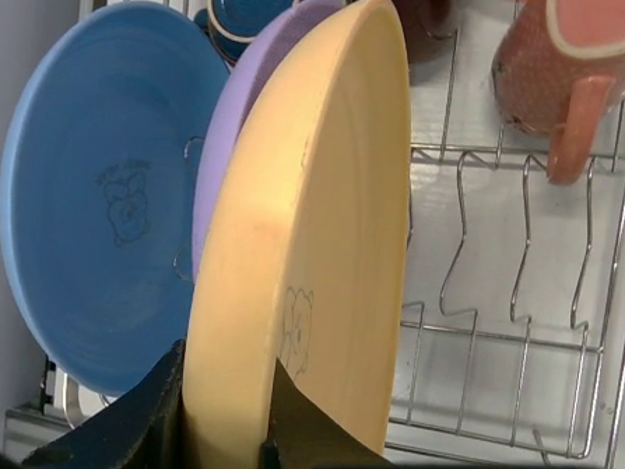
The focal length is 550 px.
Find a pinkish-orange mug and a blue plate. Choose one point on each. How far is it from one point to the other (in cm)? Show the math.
Pinkish-orange mug: at (580, 39), depth ≈ 22.4 cm
Blue plate: at (99, 161), depth ≈ 26.8 cm
Gap across the image ≈ 21.4 cm
Depth gap = 26.8 - 22.4 = 4.4 cm
Total distance = √(gap across the image² + depth gap²) = √(21.4² + 4.4²) = 21.8 cm
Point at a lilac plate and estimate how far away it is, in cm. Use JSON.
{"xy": [288, 28], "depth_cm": 20.8}
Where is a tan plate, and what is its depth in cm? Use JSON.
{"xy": [329, 329], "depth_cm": 21.9}
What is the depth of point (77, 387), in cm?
45.0
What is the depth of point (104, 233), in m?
0.28
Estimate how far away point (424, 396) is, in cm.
36.2
